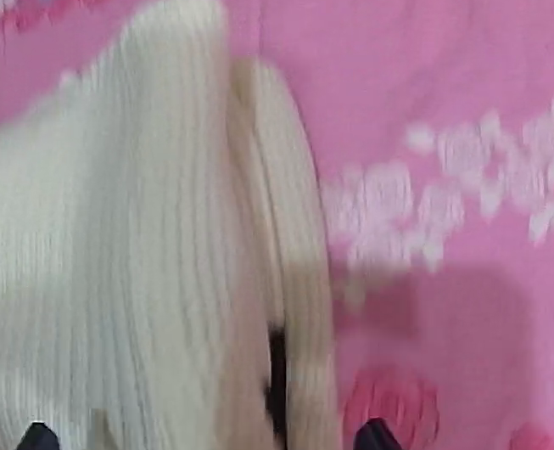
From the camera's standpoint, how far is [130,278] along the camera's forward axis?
0.464 feet

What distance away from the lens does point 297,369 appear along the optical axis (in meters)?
0.177

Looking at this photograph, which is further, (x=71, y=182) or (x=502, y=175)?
(x=502, y=175)

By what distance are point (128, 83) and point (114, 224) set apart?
5.5cm

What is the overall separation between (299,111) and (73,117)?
0.106m

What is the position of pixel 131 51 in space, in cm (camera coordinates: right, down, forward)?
(-5.1, -6.5, 18.0)

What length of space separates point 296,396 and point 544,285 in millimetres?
106

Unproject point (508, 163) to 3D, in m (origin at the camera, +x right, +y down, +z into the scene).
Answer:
(0.100, -0.029, 0.212)

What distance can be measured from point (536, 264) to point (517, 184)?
0.116 ft

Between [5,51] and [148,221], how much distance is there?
29.8 centimetres

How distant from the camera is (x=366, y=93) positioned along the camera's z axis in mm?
245

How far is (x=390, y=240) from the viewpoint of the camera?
0.693ft

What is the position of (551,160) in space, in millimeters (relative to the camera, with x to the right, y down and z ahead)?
(120, -32, 207)

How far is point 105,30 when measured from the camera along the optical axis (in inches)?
12.69

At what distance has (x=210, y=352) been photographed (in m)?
0.133

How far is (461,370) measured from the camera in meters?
0.183

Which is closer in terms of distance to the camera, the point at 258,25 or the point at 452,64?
the point at 452,64

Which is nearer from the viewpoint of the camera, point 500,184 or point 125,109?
point 125,109

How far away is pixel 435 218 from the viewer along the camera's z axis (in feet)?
0.690

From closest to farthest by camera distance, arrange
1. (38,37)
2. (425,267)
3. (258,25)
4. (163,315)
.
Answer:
(163,315), (425,267), (258,25), (38,37)

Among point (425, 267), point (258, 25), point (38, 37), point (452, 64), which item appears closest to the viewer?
point (425, 267)

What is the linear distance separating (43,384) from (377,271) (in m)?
0.132

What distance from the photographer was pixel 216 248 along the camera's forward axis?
5.75 inches
